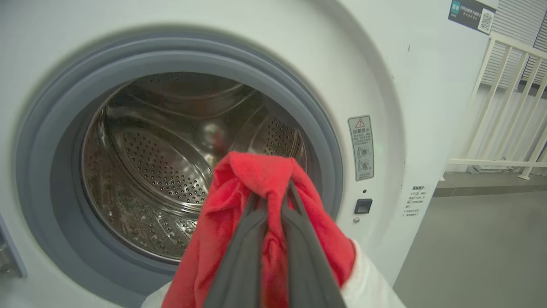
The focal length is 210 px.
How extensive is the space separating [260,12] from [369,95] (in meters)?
0.131

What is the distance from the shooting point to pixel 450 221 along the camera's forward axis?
102.8 centimetres

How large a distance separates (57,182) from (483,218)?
162.9 cm

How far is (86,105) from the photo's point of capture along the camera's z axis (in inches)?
6.27

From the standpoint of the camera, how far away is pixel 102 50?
14.8cm

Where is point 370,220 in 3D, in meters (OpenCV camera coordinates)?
(0.129, 0.097, 0.281)

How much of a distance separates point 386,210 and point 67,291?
0.384 metres

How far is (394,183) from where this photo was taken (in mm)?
254

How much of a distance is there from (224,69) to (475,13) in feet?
0.856

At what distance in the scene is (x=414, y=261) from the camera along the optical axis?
0.776 m

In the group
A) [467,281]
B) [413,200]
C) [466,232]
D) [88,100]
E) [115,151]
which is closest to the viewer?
[88,100]

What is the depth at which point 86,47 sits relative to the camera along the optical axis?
0.472 feet

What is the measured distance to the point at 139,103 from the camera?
44.5cm

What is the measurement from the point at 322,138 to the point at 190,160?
0.420m

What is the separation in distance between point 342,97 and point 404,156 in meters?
0.104

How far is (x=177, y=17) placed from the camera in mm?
150

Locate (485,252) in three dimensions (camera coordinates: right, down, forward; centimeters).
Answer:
(89.9, 43.9, 84.0)

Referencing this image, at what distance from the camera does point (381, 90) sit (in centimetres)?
20.8

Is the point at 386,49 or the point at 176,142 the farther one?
the point at 176,142

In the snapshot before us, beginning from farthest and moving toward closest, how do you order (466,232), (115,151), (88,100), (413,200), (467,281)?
(466,232) → (467,281) → (115,151) → (413,200) → (88,100)

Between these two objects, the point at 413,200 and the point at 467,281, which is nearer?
the point at 413,200

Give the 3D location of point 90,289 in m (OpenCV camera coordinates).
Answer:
(-0.204, 0.155, 0.215)

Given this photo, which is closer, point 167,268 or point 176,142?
point 167,268
